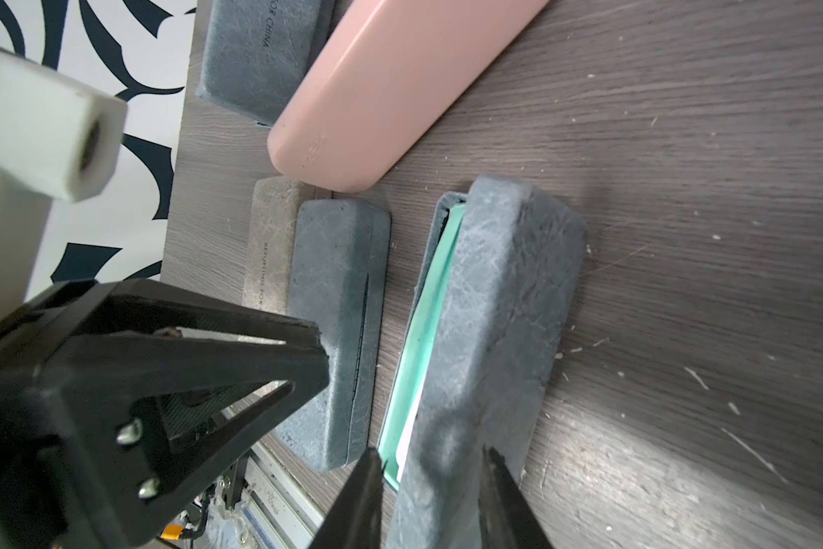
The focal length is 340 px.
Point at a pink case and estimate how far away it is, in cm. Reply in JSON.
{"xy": [429, 23], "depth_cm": 13.8}
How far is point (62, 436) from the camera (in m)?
0.093
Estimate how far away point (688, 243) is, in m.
0.131
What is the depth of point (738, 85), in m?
0.124
